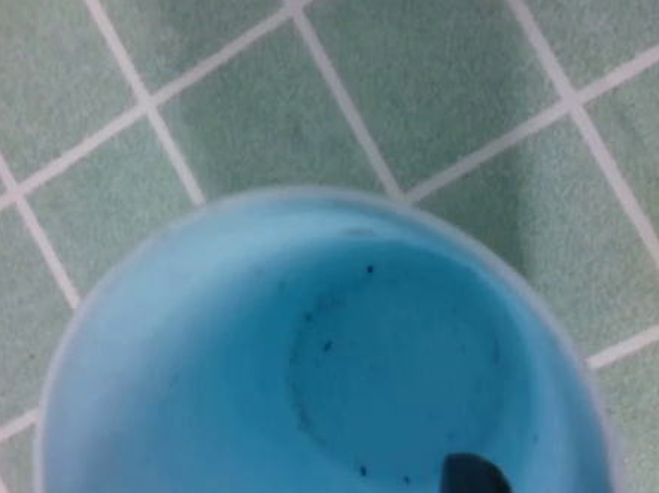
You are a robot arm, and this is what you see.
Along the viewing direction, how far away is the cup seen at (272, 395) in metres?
approximately 0.195 metres

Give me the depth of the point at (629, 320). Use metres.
approximately 0.193 metres

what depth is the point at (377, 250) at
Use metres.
approximately 0.195 metres

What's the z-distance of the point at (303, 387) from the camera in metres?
approximately 0.203 metres

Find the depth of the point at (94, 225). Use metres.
approximately 0.216 metres

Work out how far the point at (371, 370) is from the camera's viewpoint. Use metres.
approximately 0.201 metres

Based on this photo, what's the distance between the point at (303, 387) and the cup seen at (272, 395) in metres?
approximately 0.011 metres

